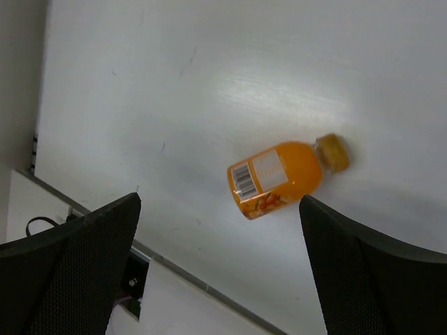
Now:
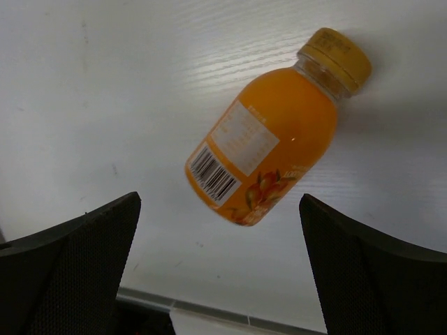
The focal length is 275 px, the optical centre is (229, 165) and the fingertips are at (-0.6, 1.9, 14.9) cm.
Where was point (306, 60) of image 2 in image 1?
[319, 145]
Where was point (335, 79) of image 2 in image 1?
[328, 162]
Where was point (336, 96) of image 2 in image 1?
[325, 170]
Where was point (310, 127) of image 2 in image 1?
[306, 180]
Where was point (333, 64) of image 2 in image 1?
[331, 155]
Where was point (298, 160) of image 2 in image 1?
[292, 195]
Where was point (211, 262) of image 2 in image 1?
[200, 236]
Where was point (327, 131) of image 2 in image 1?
[313, 186]
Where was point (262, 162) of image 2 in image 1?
[274, 187]
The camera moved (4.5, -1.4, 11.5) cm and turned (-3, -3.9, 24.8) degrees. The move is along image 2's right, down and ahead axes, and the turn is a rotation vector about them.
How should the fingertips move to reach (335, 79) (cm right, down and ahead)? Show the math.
Match in image 1: (328, 162)
Lens distortion: small, but the point shifts too little to triangulate reliably
Estimated depth ≈ 14.8 cm
Right of the camera = (x - centre x) * depth / focal length = (335 - 229) * 14.8 / 275 = 5.7 cm
Down from the camera = (y - centre y) * depth / focal length = (79 - 165) * 14.8 / 275 = -4.6 cm
From the fingertips = (right, down, depth) - fingertips = (5.7, -4.6, 14.8) - (-0.6, 1.9, 14.9) = (6.3, -6.5, -0.1) cm
If I closed now, would that point be between the fingertips? no
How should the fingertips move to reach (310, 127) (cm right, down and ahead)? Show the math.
Match in image 1: (306, 180)
Lens distortion: small
Without the rotation = (306, 180) rotated by (3, 3.9, -24.8) degrees = (322, 128)
Disparity in x = 322 - 310 = 12 px
Pixels from centre = 322 - 229 = 93 px
Depth = (focal length * move right - pixels from centre * move ahead) / disparity = (275 * 4.5 - 93 * 11.5) / 12 = (1237.5 - 1069.5) / 12 = 168 / 12 = 14.0 cm
Right of the camera = (x - centre x) * depth / focal length = (310 - 229) * 14.0 / 275 = 4.1 cm
Down from the camera = (y - centre y) * depth / focal length = (127 - 165) * 14.0 / 275 = -1.9 cm
From the fingertips = (right, down, depth) - fingertips = (4.1, -1.9, 14.0) - (-0.6, 1.9, 14.9) = (4.7, -3.8, -0.9) cm
If I closed now, would that point be between the fingertips? no
